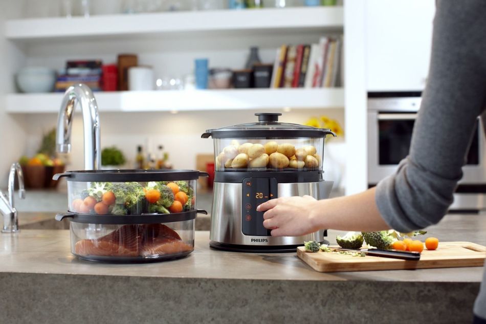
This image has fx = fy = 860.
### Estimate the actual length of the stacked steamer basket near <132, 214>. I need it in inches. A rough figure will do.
Maybe 12 inches.

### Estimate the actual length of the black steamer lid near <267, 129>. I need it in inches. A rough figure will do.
Maybe 11 inches.

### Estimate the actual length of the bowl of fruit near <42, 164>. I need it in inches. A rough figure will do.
Maybe 13 inches.

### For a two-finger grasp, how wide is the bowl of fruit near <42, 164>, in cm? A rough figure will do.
Maybe 23 centimeters.

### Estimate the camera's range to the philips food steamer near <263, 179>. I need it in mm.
It's roughly 1821 millimeters from the lens.

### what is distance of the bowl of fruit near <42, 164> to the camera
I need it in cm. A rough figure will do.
I'd estimate 436 centimeters.

